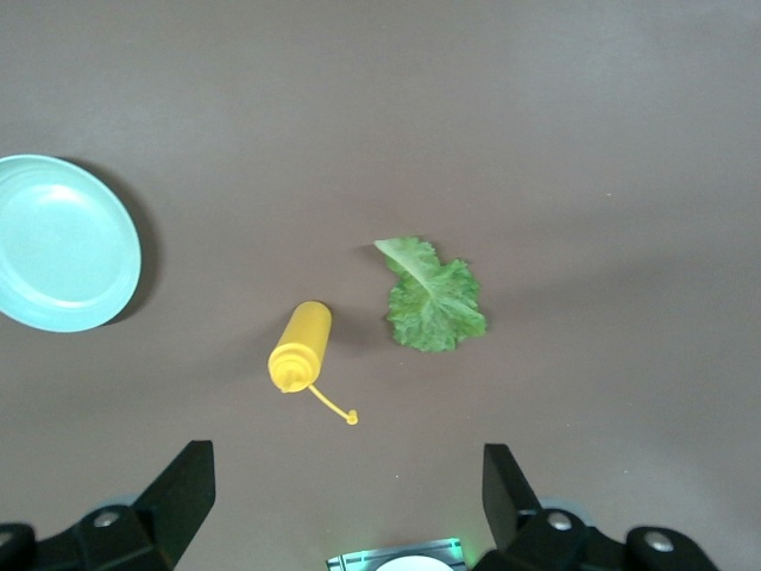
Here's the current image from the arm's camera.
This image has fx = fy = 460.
Operator: Taking the gripper as zero, is the green lettuce leaf's sideways error toward the camera's right or left?
Robot: right
Operator: If the wrist camera rolled 180 degrees about its lens axis, on which side of the yellow squeeze bottle located at (294,363) would the green lettuce leaf appear, left or right?
Robot: left
